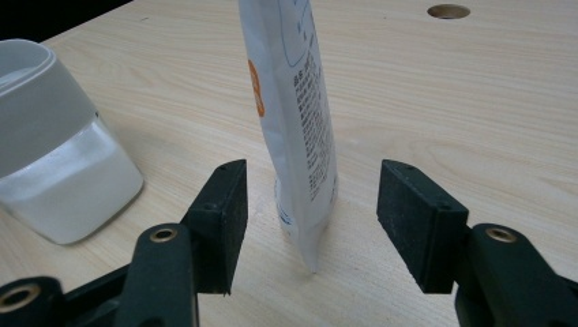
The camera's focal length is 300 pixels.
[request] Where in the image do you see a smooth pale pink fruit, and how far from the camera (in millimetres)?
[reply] This photo doesn't show any smooth pale pink fruit.
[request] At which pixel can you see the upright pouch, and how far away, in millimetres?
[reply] (x=293, y=116), 94 mm
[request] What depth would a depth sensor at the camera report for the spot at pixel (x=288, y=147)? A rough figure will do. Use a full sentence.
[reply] The camera's distance to the spot at pixel (x=288, y=147) comes out to 100 mm.
